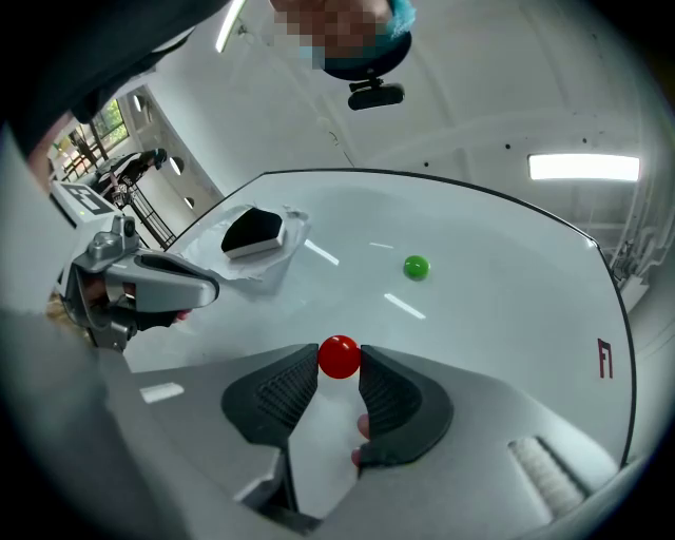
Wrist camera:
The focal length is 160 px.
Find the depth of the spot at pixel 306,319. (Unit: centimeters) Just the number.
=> 16.8
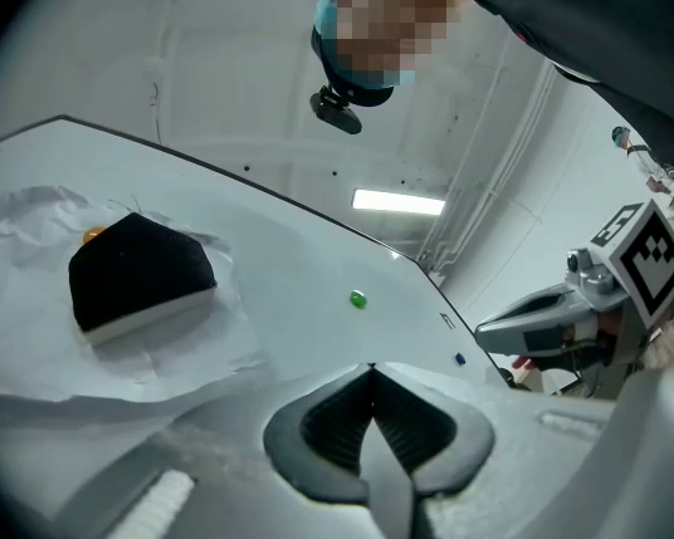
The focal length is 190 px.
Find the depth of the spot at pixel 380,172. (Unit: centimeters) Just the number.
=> 248.4
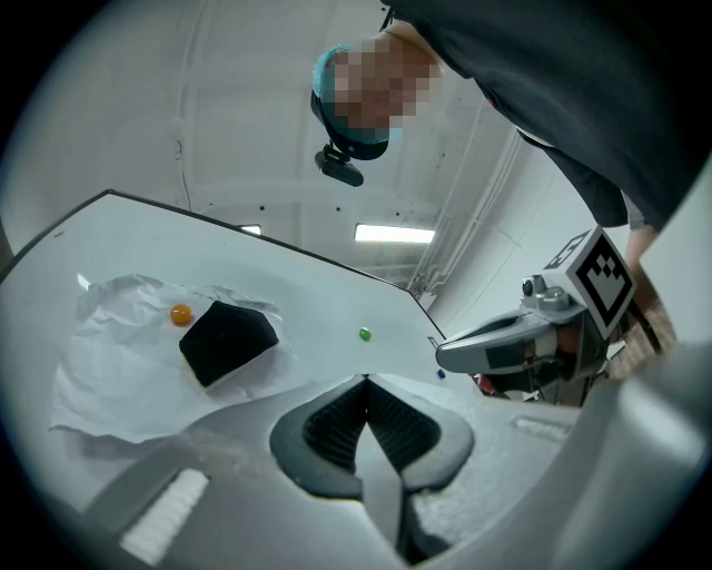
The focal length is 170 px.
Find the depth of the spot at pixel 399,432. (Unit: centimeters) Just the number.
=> 6.8
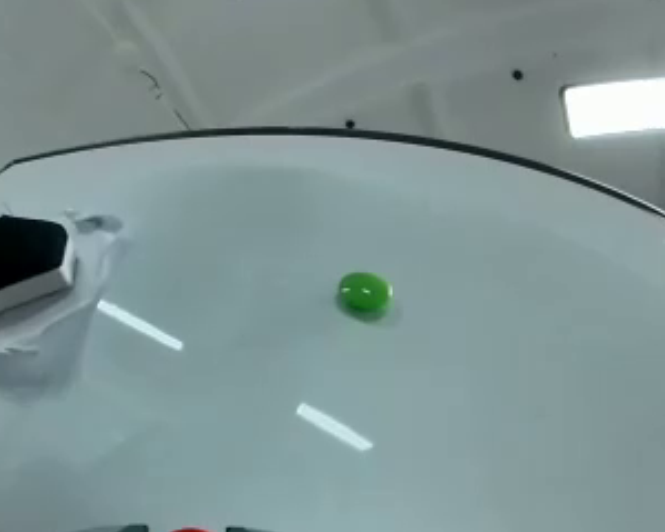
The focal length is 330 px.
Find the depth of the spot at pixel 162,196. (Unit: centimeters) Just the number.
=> 30.8
